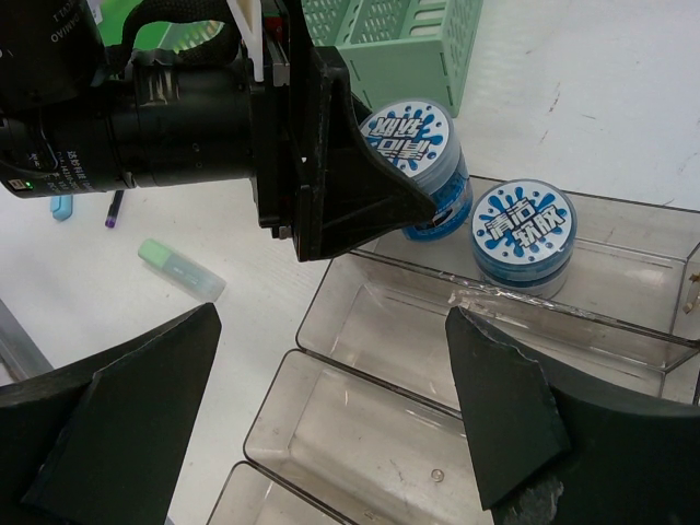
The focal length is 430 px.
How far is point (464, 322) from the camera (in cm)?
13.0
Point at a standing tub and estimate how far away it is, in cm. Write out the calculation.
Pixel: (524, 234)
Opposite edges: (523, 179), (523, 288)
Apparent size = 288 - 179 = 109 px
True size ~ 7.0 cm
Distance = focal length * true size / apparent size = 430 * 7.0 / 109 = 27.6 cm
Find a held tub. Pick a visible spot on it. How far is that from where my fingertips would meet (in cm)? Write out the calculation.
Where the fingertips would meet: pixel (332, 316), depth ~ 14.9 cm
Held tub: pixel (416, 153), depth ~ 24.2 cm
Forward = object depth - fingertip depth = 24.2 - 14.9 = 9.3 cm
Right of the fingertips ~ 4.4 cm
Down from the fingertips ~ -8.2 cm
Distance = sqrt(forward**2 + right**2 + down**2) = sqrt(9.3**2 + 4.4**2 + (-8.2)**2) = 13.2 cm
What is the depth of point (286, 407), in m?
0.346
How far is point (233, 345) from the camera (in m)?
0.387
